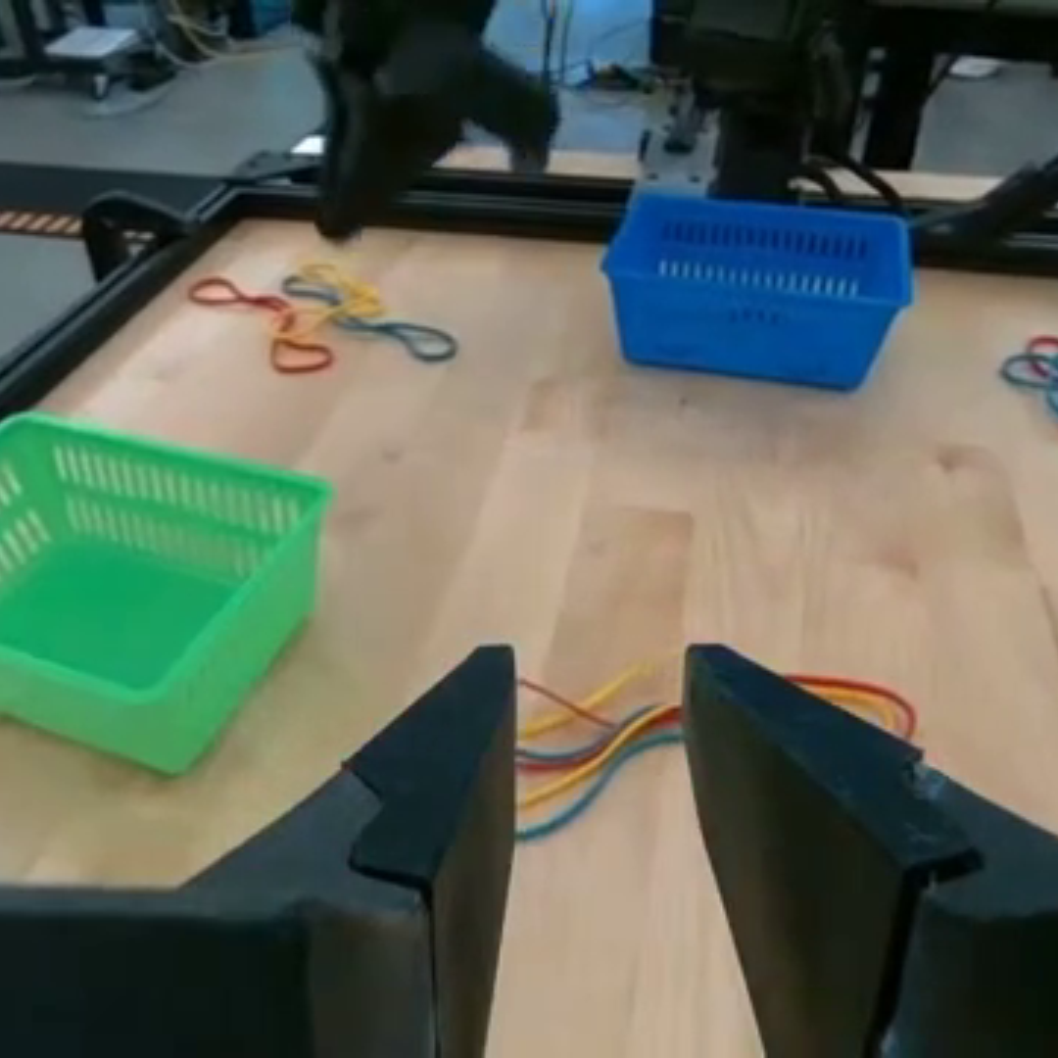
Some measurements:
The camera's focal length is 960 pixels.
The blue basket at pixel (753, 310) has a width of 5.6 inches.
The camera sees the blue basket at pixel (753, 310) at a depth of 18.8 inches.
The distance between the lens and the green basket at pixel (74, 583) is 15.5 inches.
